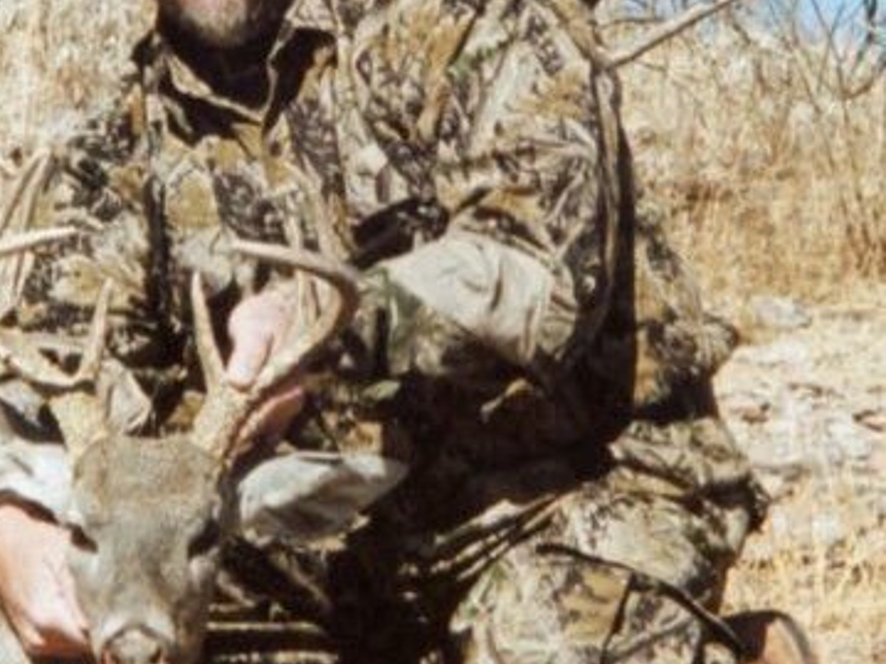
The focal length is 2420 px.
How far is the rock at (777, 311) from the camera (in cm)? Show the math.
Endpoints: (751, 313), (811, 313)
Actual size ≈ 23.1 cm
Apparent size = 811 − 751 = 60 px
Depth = focal length × actual size / apparent size = 2420 × 23.1 / 60 = 931.7 cm
